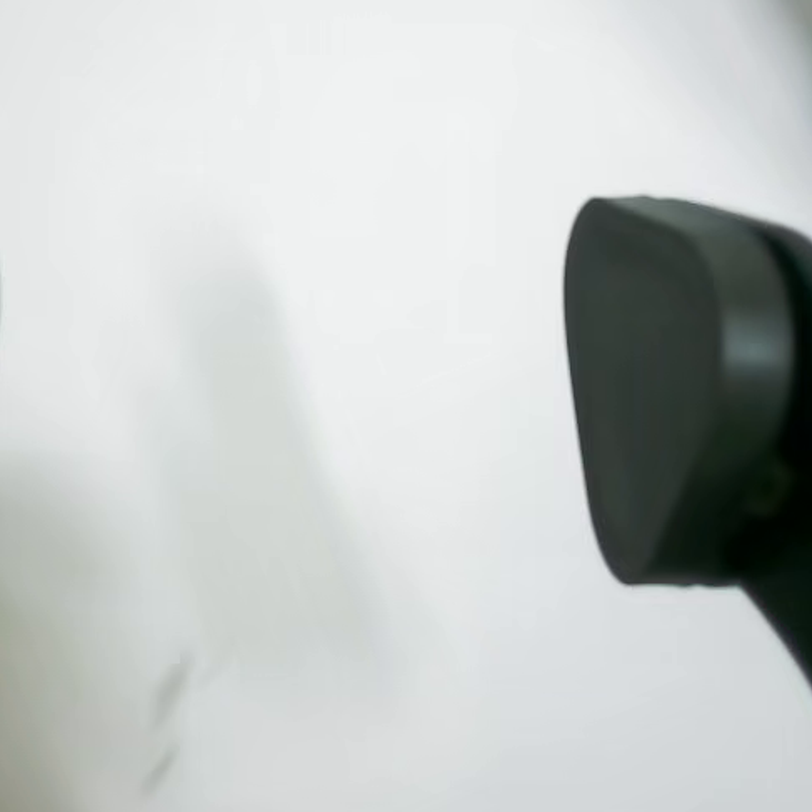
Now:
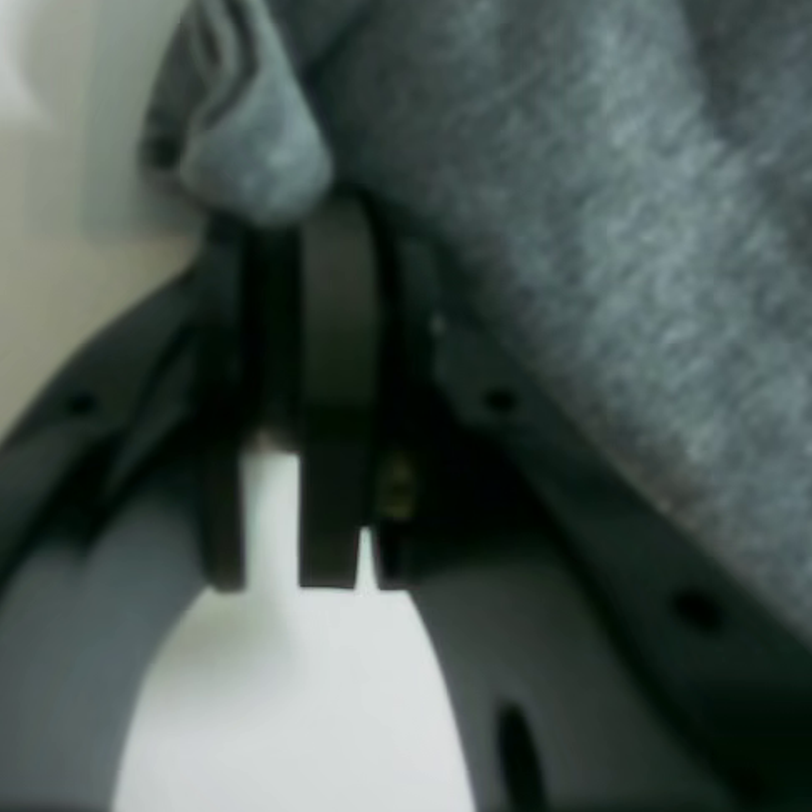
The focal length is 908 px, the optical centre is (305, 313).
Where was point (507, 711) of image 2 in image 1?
on the gripper
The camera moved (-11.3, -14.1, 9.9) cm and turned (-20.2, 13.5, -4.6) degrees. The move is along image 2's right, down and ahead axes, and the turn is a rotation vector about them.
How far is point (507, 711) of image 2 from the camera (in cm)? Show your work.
In image 1: it moves with the camera, so can't triangulate
Depth ≈ 7.9 cm
